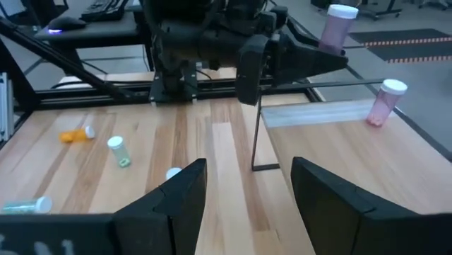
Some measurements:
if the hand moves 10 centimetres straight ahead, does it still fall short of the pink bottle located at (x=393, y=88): Yes.
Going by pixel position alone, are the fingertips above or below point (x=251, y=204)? Above.
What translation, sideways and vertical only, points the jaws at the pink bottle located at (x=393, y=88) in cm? right by 19.3, up by 0.3
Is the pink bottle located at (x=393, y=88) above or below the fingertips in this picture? Above.
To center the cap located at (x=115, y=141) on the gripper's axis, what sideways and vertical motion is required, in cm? left by 21.8, down by 11.2
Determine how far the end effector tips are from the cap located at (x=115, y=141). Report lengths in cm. 37.4
